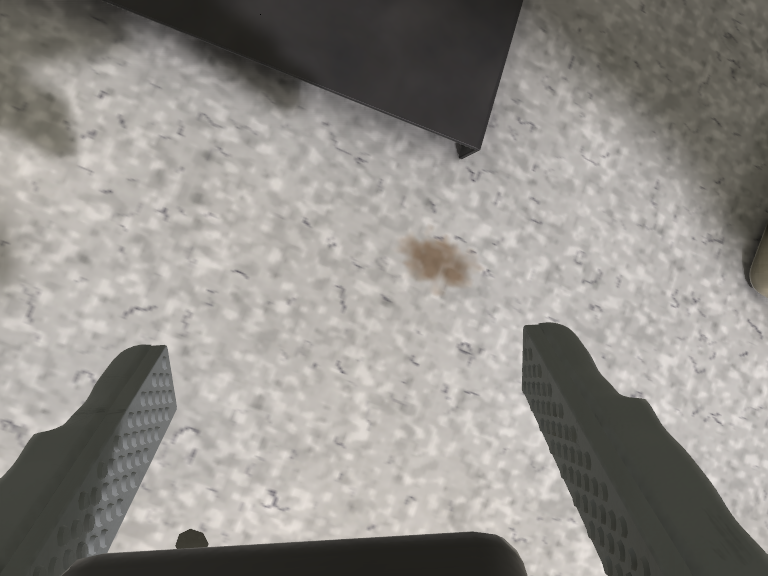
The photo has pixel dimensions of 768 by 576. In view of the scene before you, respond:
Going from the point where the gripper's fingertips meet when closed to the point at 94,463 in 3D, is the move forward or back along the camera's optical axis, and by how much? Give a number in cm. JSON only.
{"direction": "back", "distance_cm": 4.9}

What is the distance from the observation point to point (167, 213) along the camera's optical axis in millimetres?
287

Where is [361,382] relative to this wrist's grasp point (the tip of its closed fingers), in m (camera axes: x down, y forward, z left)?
(0.022, 0.141, 0.001)

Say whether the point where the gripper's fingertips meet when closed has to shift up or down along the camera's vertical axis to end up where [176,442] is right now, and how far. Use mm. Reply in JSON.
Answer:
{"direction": "down", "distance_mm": 43}

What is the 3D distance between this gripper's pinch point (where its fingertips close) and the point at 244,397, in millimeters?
138

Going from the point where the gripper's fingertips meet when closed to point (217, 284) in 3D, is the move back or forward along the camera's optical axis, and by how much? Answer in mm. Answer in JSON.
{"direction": "forward", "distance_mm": 124}

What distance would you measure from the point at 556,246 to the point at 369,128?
10.3cm

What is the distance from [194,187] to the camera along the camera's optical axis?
11.41 inches

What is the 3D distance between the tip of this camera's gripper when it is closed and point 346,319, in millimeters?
140

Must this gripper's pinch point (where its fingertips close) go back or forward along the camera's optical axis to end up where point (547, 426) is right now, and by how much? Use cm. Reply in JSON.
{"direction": "back", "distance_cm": 2.3}

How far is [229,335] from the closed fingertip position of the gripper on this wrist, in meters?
0.136

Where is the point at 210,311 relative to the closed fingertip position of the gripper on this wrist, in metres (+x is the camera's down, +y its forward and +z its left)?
(-0.009, 0.123, 0.062)

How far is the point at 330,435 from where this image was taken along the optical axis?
304mm

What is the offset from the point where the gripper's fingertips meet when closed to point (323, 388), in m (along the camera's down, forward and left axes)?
(0.024, 0.136, 0.017)

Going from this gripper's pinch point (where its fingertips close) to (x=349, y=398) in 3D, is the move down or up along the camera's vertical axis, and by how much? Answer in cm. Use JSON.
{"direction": "down", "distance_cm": 2.9}

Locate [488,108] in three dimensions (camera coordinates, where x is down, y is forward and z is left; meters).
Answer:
(-0.076, 0.306, -0.044)

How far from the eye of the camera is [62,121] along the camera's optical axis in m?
0.276

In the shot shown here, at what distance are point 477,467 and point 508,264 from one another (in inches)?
3.65

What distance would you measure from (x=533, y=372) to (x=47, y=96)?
221mm

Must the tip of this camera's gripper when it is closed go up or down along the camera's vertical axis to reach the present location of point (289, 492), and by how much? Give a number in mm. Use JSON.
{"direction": "down", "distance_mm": 66}
